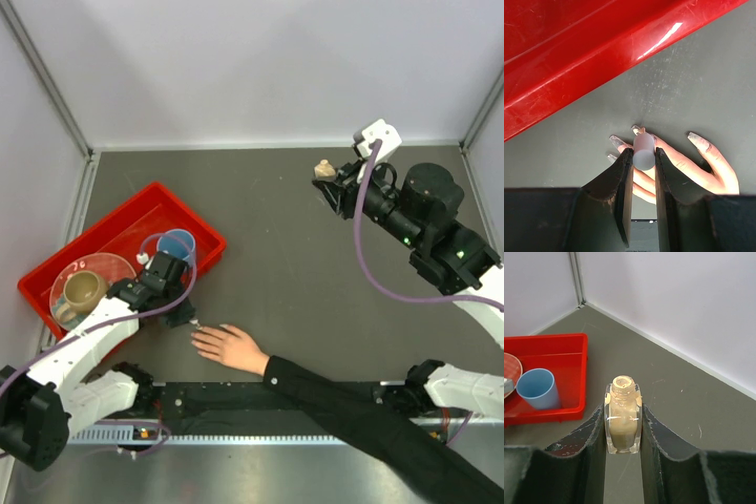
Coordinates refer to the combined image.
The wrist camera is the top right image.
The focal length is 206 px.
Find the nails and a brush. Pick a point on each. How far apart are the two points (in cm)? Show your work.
Nails: at (699, 142), depth: about 20.4 cm
Brush: at (643, 149), depth: about 13.2 cm
Gap across the image: about 5.6 cm
Depth gap = 20.4 - 13.2 = 7.2 cm
Straight-line distance = sqrt(gap across the image^2 + depth gap^2) = sqrt(5.6^2 + 7.2^2) = 9.1 cm
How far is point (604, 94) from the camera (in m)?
0.166
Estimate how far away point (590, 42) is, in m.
0.086
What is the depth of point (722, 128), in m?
0.216
